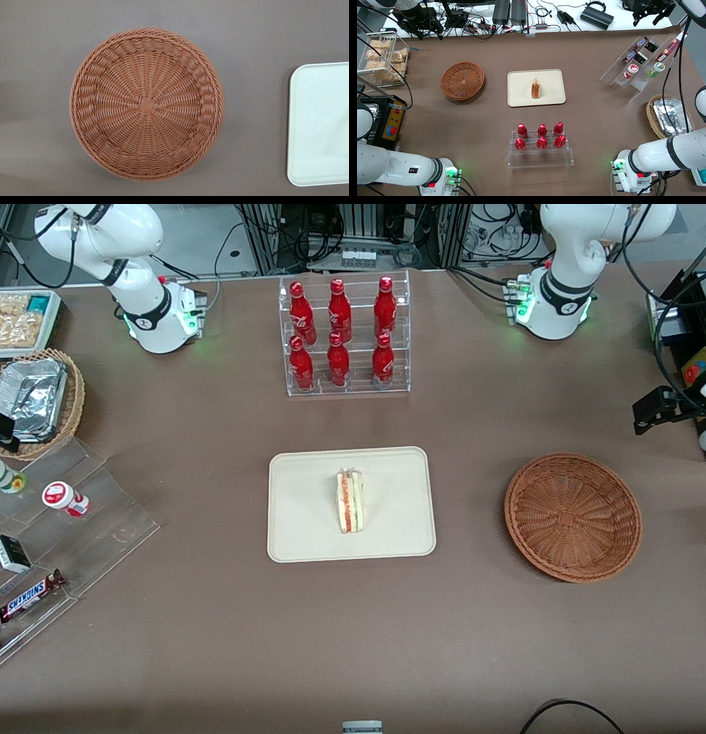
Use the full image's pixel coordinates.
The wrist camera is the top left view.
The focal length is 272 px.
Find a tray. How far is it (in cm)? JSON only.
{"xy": [322, 124], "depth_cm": 57.7}
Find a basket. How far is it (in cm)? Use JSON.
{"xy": [146, 103], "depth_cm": 55.5}
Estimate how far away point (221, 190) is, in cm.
60.9
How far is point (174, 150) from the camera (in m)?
0.572
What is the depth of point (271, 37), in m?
0.544
